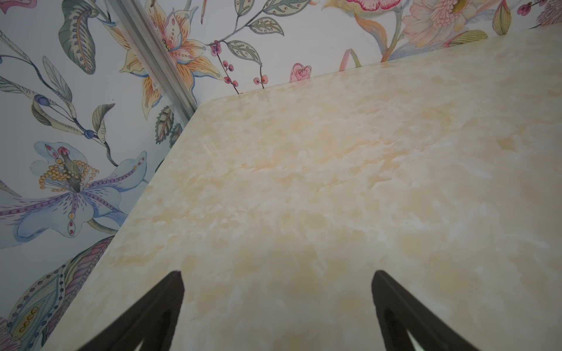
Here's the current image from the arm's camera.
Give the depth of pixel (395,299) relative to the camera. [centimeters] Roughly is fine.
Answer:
about 8 cm
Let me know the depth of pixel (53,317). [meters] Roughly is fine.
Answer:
about 0.23 m
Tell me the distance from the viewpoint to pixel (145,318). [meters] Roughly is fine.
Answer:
about 0.07 m
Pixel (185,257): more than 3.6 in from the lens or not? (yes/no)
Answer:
yes
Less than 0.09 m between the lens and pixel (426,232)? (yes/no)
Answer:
no
